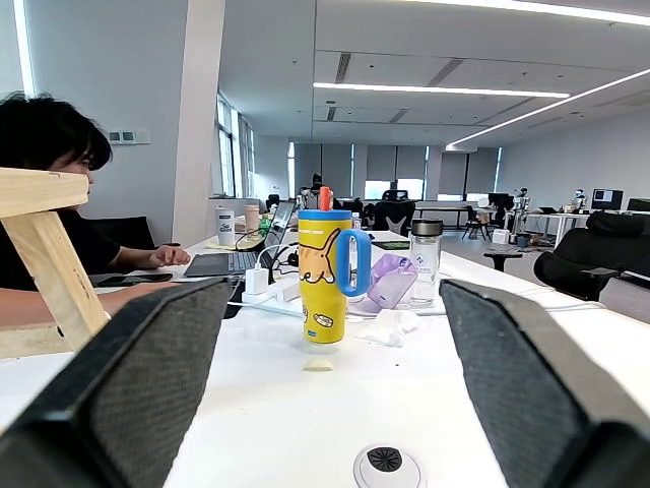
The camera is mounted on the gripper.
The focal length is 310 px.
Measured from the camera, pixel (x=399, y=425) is 12 inches away.
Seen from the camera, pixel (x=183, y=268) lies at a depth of 38 inches.
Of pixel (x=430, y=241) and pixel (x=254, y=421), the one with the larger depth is pixel (x=430, y=241).
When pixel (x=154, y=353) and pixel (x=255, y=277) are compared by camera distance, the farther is pixel (x=255, y=277).
